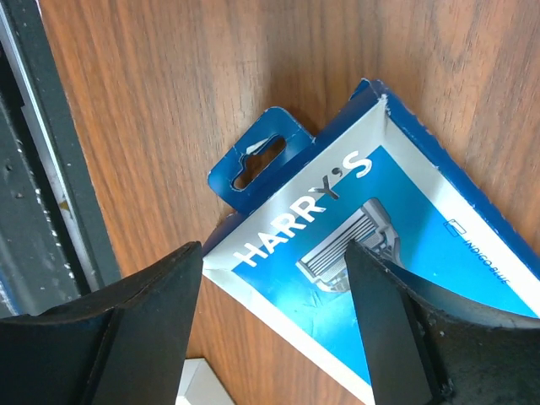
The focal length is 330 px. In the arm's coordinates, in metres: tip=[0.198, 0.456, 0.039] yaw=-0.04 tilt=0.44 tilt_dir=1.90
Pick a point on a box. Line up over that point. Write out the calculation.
Box: at (374, 181)
Going straight down, the gripper lands at: (273, 247)
Error right in the picture ≈ 0.040 m
Error up in the picture ≈ 0.035 m
Picture right, in the arm's axes = (cos(yaw), sin(yaw)) = (cos(-0.04), sin(-0.04)) = (0.999, -0.040)
Picture up, in the arm's axes = (-sin(yaw), cos(yaw)) = (0.040, 0.999)
Move = error right × picture right + error up × picture up = 0.040 × (0.999, -0.040) + 0.035 × (0.040, 0.999) = (0.041, 0.033) m
Goal = tip + move = (0.198, 0.456) + (0.041, 0.033) = (0.239, 0.489) m
Length of the move = √(0.041² + 0.033²) = 0.053 m
Already lined up (within 0.02 m)? 0.053 ≥ 0.02, so no
